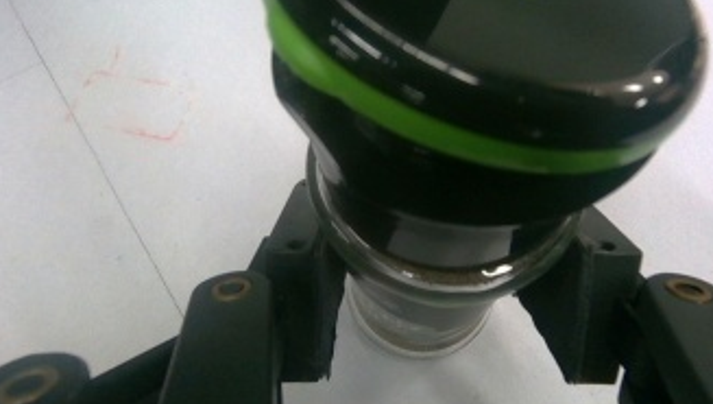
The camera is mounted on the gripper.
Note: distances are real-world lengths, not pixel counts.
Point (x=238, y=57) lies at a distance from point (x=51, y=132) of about 70 mm.
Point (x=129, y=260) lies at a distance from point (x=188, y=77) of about 71 mm.
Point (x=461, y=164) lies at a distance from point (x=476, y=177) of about 2 mm.
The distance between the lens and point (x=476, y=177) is 46 mm.
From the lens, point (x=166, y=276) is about 146 mm away.
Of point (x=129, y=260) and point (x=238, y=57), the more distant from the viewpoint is point (x=238, y=57).
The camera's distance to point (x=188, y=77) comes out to 178 mm.
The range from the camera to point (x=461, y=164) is 45 mm.
